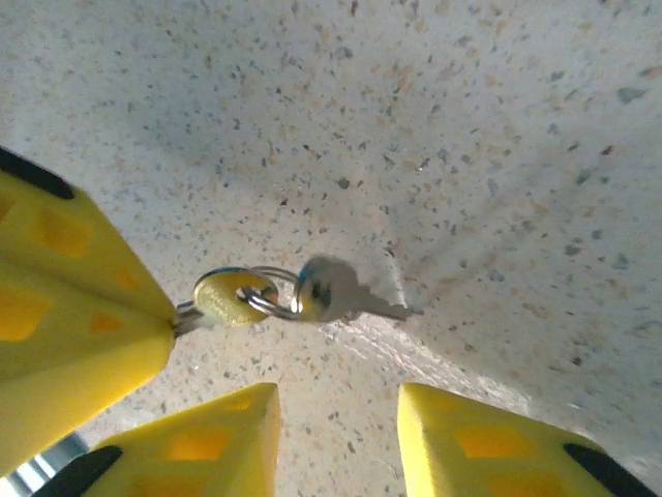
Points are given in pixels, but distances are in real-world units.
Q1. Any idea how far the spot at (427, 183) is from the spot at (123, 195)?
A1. From the spot at (427, 183) to the spot at (123, 195) it is 13.5 centimeters.

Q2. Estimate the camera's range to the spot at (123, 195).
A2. In this image, the depth of the spot at (123, 195) is roughly 17.6 centimeters.

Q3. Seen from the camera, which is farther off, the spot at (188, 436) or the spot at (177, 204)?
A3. Of the spot at (188, 436) and the spot at (177, 204), the one farther from the camera is the spot at (177, 204).

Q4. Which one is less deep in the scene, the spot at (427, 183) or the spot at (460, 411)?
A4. Between the spot at (427, 183) and the spot at (460, 411), the one more in the foreground is the spot at (460, 411).

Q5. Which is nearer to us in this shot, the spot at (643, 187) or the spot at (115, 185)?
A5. Depth-wise, of the spot at (643, 187) and the spot at (115, 185), the nearer is the spot at (643, 187).

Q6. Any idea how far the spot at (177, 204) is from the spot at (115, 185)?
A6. The spot at (177, 204) and the spot at (115, 185) are 4.1 centimeters apart.

